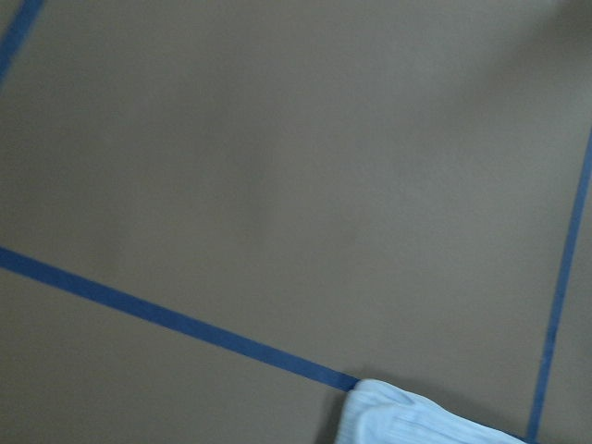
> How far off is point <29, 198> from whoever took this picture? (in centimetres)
24.3
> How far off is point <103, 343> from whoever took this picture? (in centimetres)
24.4
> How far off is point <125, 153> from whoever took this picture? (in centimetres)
26.1
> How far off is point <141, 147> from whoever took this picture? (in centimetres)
26.4
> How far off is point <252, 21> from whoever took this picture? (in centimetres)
29.6
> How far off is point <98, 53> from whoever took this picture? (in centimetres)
26.3
